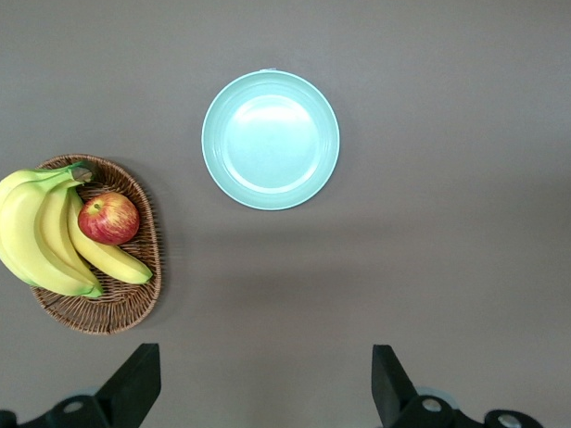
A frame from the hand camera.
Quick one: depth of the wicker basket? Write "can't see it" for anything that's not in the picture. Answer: Around 0.574 m
